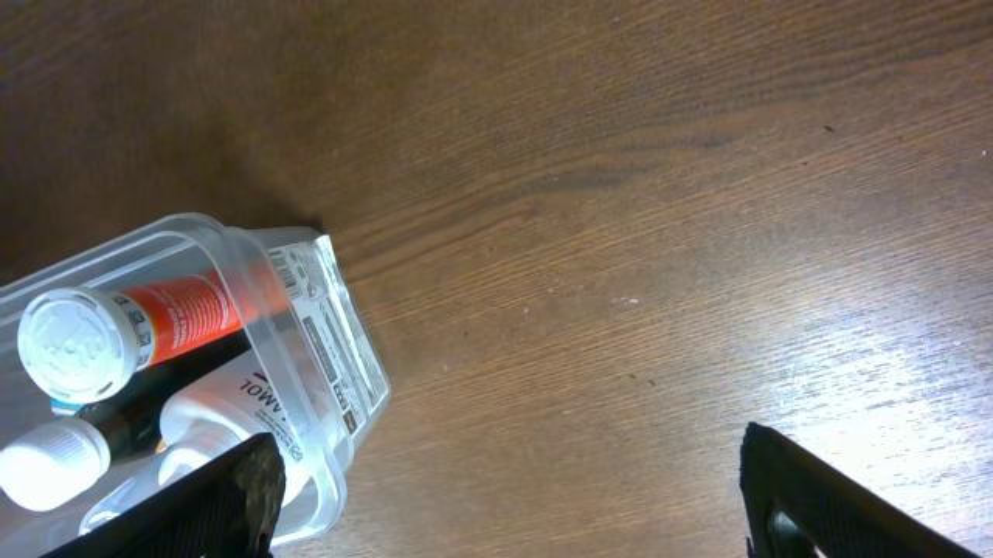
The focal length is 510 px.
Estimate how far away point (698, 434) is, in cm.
26.8
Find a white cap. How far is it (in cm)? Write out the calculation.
Position in the image: (56, 459)
Edges: (31, 429), (73, 496)
Apparent size = sqrt((73 - 31)^2 + (496 - 429)^2) = 79 px
Actual size ≈ 3.0 cm
Distance = focal length * actual size / apparent size = 510 * 3.0 / 79 = 19.4 cm
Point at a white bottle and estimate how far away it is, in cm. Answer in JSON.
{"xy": [222, 409], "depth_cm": 19.2}
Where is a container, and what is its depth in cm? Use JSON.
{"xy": [312, 349], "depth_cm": 21.0}
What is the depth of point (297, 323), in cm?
20.5
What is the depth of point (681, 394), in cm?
26.5
